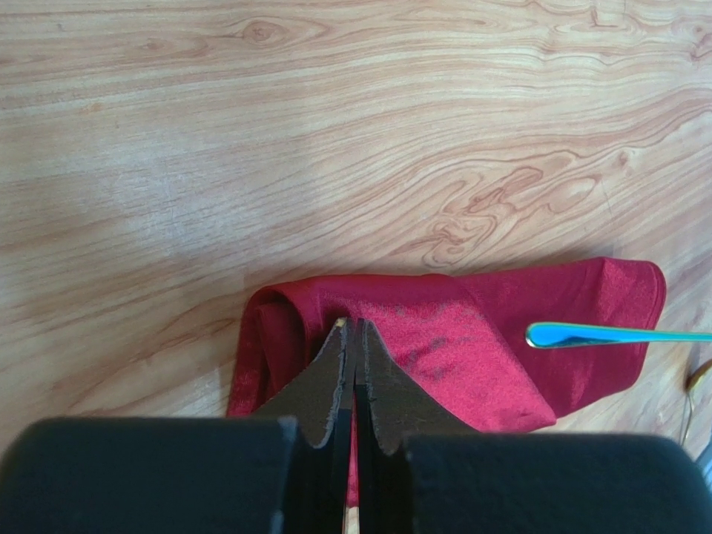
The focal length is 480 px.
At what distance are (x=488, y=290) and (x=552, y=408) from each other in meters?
0.083

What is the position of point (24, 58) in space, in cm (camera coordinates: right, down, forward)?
(-7.0, -4.4, 10.2)

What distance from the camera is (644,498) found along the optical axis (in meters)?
0.030

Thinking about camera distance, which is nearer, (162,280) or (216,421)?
(216,421)

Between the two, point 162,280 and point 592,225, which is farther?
point 592,225

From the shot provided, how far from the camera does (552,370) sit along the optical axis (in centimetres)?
24.3

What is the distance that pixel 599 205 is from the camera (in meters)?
0.267

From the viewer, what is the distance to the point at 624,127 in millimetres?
265

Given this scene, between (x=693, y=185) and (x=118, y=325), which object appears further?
(x=693, y=185)

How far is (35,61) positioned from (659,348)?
16.76 inches

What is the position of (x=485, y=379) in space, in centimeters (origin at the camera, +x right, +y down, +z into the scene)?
(5.5, 4.7, 20.2)

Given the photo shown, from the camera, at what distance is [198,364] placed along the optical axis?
14.1cm

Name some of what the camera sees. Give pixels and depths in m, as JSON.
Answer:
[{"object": "slim shiny fork", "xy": [645, 334], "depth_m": 0.268}, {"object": "narrow crimson case", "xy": [500, 334], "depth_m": 0.214}]

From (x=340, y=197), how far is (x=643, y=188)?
232 millimetres

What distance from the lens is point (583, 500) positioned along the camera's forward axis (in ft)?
0.098

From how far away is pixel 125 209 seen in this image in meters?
0.120

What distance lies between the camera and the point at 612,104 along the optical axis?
0.829 ft

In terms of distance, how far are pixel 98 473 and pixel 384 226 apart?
0.485 ft
